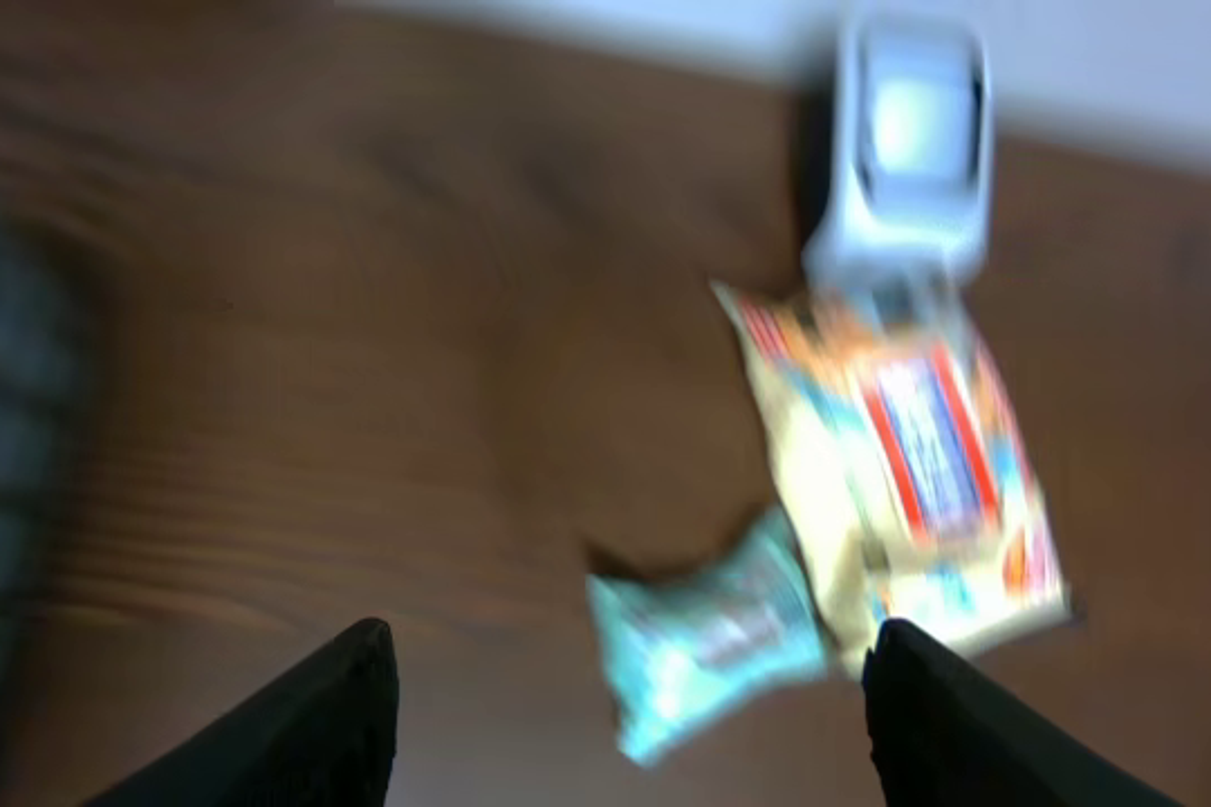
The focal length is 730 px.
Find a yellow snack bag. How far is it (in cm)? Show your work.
Position in the image: (907, 489)
Edges: (841, 295), (961, 645)
Size in the image = sqrt((961 - 841)^2 + (645 - 295)^2) = 370 px
Actual size: about 17.7 cm
Depth = focal length * actual size / size in the image = 730 * 17.7 / 370 = 34.9 cm
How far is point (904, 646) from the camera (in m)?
0.083
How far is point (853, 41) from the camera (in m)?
0.367
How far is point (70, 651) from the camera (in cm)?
30.5
